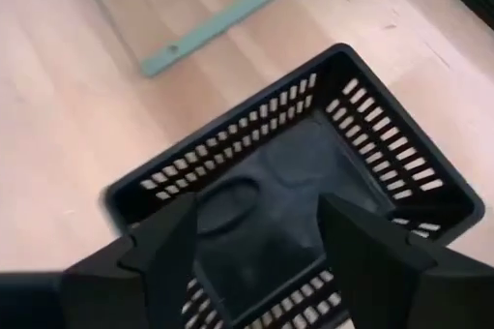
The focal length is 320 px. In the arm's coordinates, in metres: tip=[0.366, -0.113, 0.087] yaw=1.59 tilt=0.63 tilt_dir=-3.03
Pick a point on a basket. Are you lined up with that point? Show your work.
Basket: pixel (322, 135)
Going straight down, the gripper lands at: (257, 222)
Offset right in the picture ≈ 0.045 m
Offset up in the picture ≈ 0.057 m
Picture right, in the arm's axes = (cos(yaw), sin(yaw)) = (cos(1.59), sin(1.59)) = (-0.019, 1.000)
Picture up, in the arm's axes = (-sin(yaw), cos(yaw)) = (-1.000, -0.019)
Move = offset right × picture right + offset up × picture up = 0.045 × (-0.019, 1.000) + 0.057 × (-1.000, -0.019) = (-0.058, 0.044) m
Target = tip + move = (0.366, -0.113) + (-0.058, 0.044) = (0.308, -0.069) m
Length of the move = √((-0.058)² + 0.044²) = 0.073 m
Lined up (within 0.02 m)? 0.073 ≥ 0.02, so no
